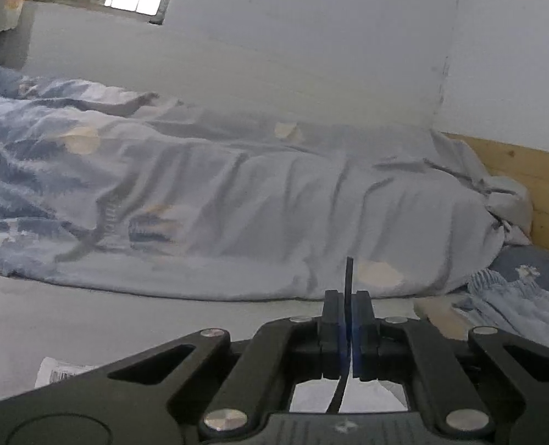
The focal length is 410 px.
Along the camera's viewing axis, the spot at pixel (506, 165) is 1194mm out.
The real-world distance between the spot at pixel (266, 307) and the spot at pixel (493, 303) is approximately 339mm.
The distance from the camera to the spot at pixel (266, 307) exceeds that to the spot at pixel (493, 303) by 146mm.
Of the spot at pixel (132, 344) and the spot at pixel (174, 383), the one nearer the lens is the spot at pixel (174, 383).
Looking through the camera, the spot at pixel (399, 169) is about 1129mm away.
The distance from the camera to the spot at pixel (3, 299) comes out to 430mm.
